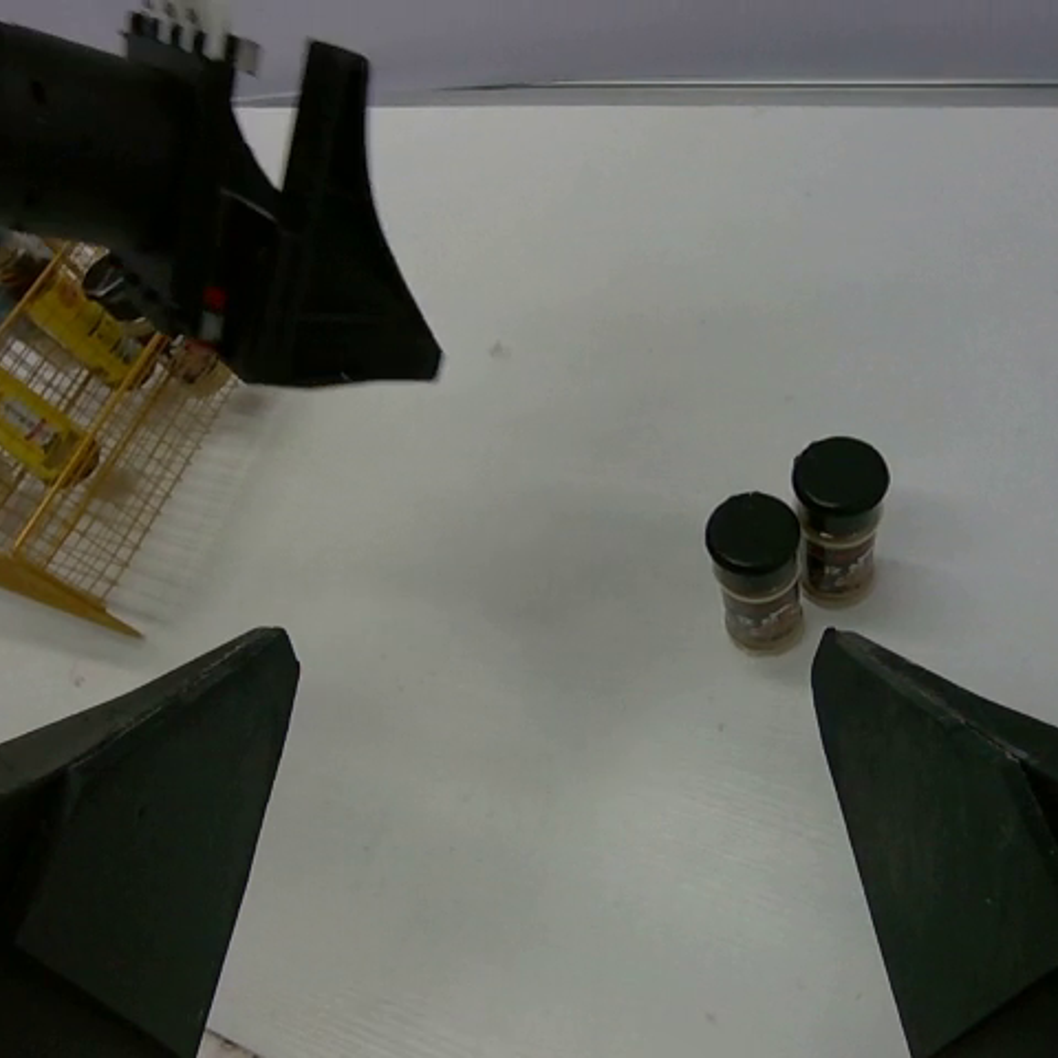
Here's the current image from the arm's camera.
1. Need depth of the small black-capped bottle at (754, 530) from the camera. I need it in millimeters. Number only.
374
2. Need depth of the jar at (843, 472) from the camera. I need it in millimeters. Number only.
375
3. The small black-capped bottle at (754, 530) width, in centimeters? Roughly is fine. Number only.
4
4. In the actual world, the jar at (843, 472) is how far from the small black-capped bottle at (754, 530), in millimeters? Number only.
46
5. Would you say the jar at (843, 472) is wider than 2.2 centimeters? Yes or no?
Yes
